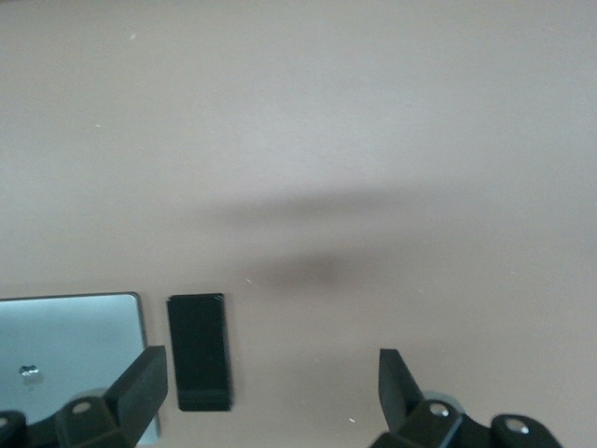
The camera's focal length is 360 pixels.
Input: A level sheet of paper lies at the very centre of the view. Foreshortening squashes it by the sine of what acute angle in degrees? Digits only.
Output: 81
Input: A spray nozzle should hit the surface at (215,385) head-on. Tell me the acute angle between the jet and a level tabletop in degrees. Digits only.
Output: 89
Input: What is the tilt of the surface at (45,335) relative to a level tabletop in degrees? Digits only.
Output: 1
